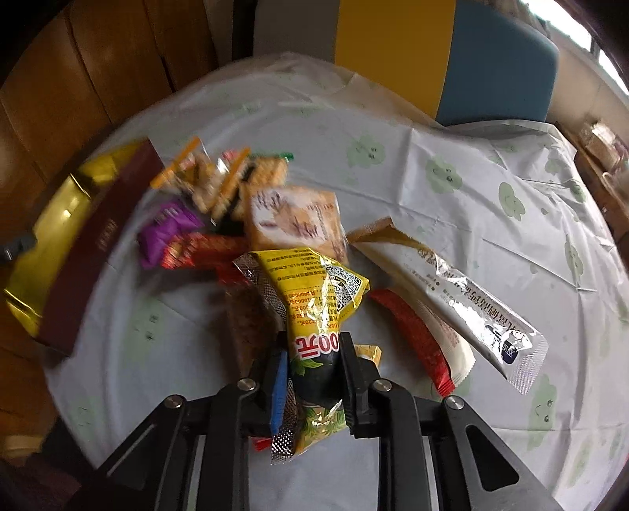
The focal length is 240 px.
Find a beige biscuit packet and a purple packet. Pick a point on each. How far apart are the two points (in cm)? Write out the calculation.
Beige biscuit packet: pixel (282, 217), depth ≈ 15.9 cm
Purple packet: pixel (173, 219), depth ≈ 17.5 cm
Offset in the image plane ≈ 9.7 cm
Depth offset = 17.5 - 15.9 = 1.6 cm
Distance = √(offset in the image plane² + depth offset²) = √(9.7² + 1.6²) = 9.8 cm
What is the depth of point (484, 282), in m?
0.168
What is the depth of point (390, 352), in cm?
14.9
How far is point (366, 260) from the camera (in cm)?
18.3
